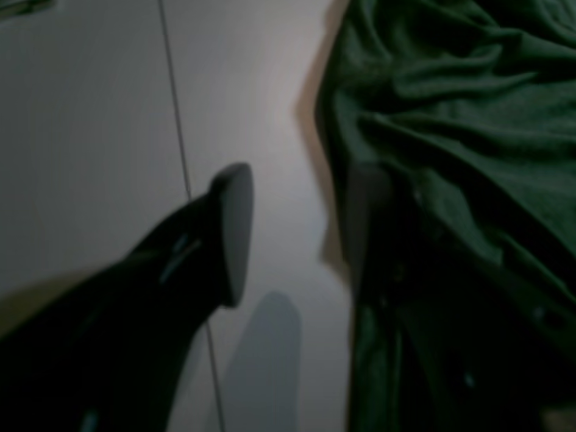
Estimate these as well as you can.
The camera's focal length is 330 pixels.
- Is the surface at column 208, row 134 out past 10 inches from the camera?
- no
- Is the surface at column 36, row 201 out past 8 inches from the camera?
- no
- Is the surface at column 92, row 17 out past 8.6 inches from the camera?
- no
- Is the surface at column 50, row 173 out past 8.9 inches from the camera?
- no
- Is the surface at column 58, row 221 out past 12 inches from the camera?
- no
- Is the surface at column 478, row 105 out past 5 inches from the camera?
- yes
